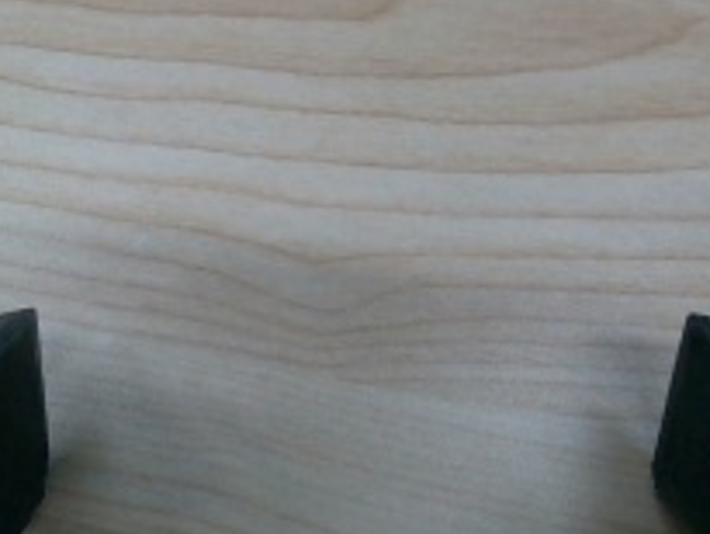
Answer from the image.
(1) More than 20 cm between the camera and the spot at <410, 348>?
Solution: No
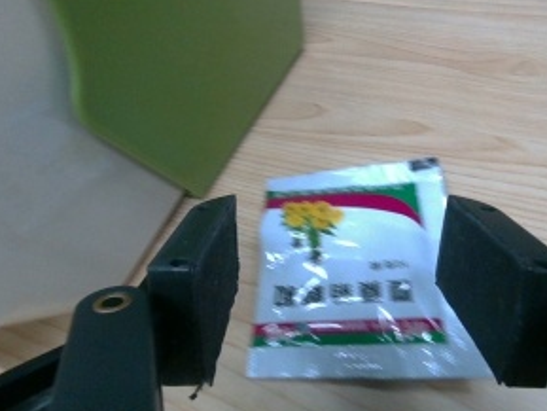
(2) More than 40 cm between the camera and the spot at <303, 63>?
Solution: No
